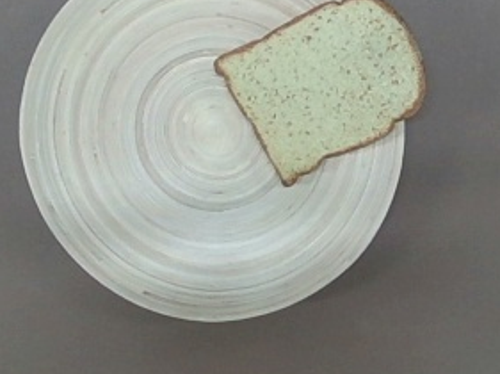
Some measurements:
Prompt: The bread at pixel <324, 86> is where the plate at pixel <145, 180> has to end up. Which way does it move, left or right?
A: right
B: left
Response: A: right

Prompt: Looking at the picture, is the bread at pixel <324, 86> down or up from the plate at pixel <145, 180>? Just say which.
A: down
B: up
Response: B: up

Prompt: Is the bread at pixel <324, 86> more than 2in in width?
A: Yes
B: No
Response: A: Yes

